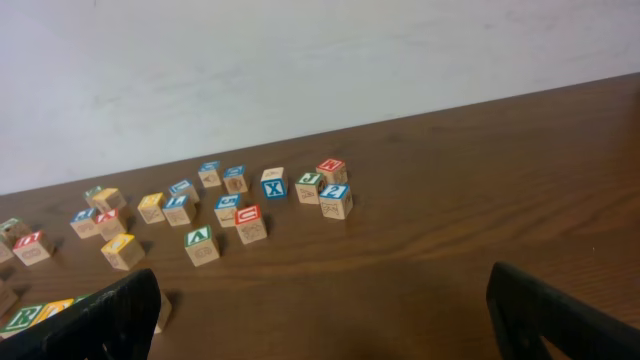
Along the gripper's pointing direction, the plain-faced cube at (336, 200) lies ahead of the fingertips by 26.1 centimeters.
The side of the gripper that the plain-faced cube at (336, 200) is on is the right.
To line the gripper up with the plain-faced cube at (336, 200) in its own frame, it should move 2.1 centimeters to the right and 10.9 centimeters down.
